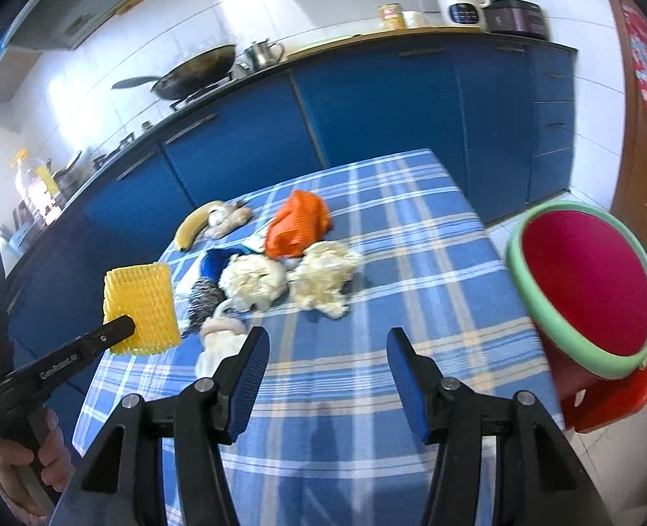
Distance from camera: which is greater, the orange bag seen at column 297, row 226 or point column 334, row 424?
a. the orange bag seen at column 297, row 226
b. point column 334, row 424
a.
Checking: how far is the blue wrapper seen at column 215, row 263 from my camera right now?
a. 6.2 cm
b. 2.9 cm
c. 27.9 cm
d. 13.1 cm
c.
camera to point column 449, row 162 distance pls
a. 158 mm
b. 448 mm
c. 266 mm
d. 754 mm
d.
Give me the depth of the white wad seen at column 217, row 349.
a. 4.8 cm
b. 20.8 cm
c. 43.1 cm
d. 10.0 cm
b.
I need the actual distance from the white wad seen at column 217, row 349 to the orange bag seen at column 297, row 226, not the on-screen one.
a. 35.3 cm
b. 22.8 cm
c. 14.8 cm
c.
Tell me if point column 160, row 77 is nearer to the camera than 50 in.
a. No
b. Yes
b.
